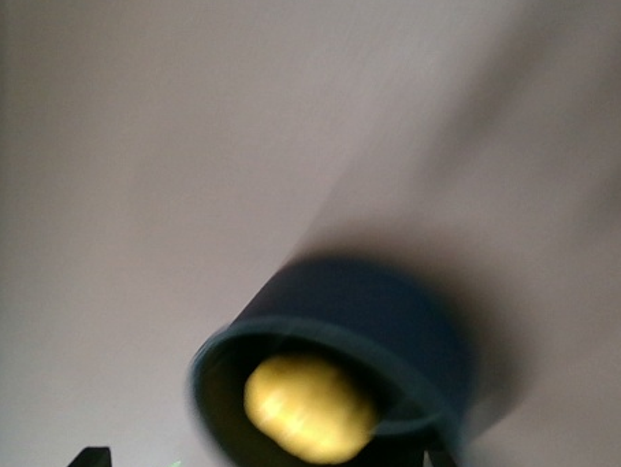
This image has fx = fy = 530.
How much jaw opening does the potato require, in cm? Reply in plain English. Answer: In reality, the potato is 8.8 centimeters wide.
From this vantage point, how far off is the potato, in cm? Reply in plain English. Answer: The estimated depth of the potato from the camera is 33.7 centimeters.
